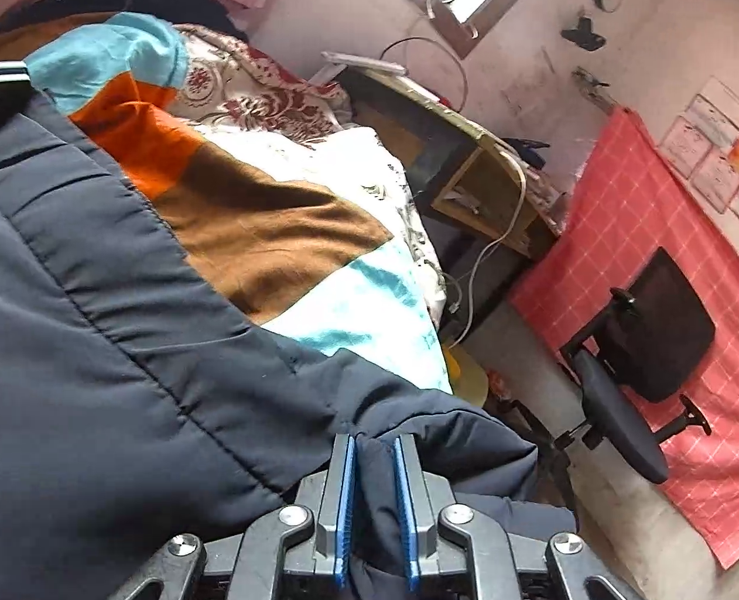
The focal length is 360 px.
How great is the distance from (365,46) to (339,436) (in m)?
0.816

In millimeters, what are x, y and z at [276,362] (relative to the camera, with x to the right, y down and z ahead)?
(-33, 21, 122)

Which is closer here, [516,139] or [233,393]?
[233,393]

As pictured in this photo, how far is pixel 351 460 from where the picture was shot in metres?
0.096

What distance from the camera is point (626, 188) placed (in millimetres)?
1119

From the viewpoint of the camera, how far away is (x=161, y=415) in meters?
0.092

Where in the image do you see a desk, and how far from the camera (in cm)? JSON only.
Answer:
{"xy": [471, 181], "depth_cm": 58.0}

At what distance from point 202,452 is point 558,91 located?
5.341ft

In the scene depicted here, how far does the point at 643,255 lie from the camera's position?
3.612 ft

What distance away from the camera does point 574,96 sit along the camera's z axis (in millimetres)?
1216

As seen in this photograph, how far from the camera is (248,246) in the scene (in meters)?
0.221

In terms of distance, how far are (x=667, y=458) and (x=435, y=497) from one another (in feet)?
5.319

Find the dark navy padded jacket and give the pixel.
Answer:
(55, 345)

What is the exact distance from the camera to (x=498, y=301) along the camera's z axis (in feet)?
4.743

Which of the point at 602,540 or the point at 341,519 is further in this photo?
the point at 602,540

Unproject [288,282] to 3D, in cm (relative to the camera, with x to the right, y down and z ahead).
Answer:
(-4.7, -1.1, 20.7)

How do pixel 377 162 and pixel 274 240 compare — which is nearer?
pixel 274 240

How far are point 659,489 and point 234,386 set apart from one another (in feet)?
5.679

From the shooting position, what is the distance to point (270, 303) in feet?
0.657
